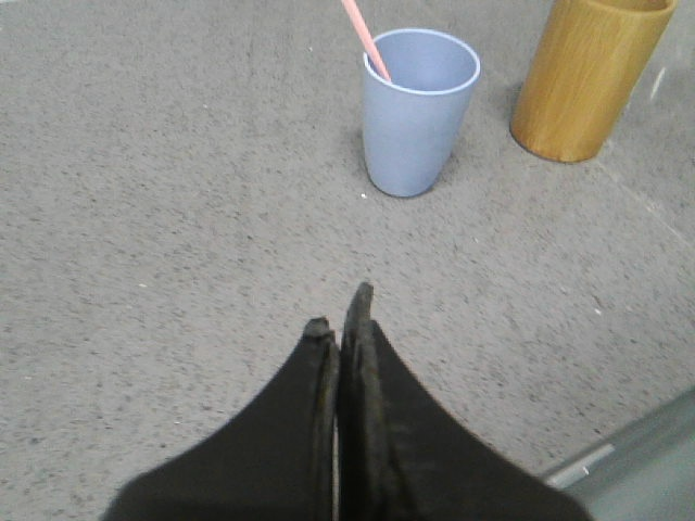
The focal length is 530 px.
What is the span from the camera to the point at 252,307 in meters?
0.349

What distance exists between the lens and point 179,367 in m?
0.319

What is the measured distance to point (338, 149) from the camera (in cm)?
45.6

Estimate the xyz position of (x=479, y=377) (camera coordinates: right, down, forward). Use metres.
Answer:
(0.080, 0.086, 0.325)

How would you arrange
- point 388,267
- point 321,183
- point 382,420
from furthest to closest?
point 321,183, point 388,267, point 382,420

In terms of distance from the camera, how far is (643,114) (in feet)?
1.676

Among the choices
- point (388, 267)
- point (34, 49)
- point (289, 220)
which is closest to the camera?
point (388, 267)

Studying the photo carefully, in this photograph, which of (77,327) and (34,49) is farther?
(34,49)

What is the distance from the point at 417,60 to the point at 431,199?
0.105m

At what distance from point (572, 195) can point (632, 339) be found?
13.0 cm

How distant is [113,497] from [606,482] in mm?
257

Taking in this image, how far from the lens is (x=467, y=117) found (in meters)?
0.495

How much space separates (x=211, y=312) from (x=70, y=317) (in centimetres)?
8.7

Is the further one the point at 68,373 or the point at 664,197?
the point at 664,197

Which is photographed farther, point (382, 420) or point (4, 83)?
point (4, 83)

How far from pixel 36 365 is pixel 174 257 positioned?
0.104 m

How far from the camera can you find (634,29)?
1.208 ft

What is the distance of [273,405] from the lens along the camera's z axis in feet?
0.268

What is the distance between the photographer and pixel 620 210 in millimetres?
425

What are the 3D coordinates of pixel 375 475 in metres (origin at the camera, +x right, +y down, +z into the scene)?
(0.003, 0.031, 0.069)

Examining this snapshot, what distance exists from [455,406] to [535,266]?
0.419 feet

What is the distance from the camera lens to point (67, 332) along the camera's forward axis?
1.085ft

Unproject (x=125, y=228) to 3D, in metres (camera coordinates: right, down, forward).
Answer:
(-0.161, -0.006, 0.387)
